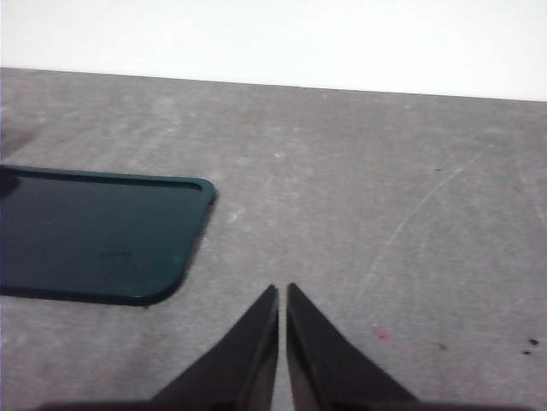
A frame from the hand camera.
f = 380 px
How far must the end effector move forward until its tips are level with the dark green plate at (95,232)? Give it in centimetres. Approx. 18.8 centimetres
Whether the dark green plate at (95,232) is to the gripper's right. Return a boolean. False
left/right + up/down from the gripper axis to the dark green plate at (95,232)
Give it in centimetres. 15.4 centimetres to the left, then 6.6 centimetres down
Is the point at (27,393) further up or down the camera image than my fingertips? Down
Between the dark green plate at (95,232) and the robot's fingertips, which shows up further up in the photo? The dark green plate at (95,232)
